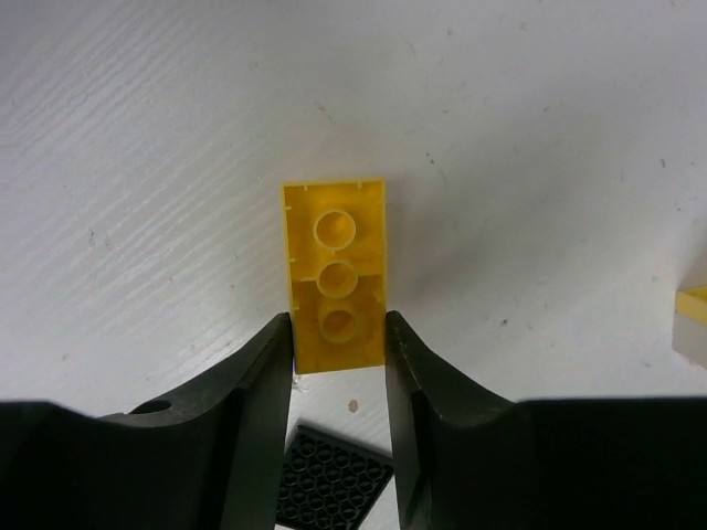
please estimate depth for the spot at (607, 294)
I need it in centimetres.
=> 17.7 cm
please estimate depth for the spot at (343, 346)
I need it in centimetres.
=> 14.4 cm
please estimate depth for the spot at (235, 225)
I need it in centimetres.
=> 15.1 cm
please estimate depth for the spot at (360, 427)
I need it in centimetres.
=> 18.2 cm
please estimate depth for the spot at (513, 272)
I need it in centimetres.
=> 16.9 cm
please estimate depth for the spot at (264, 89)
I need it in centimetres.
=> 14.0 cm
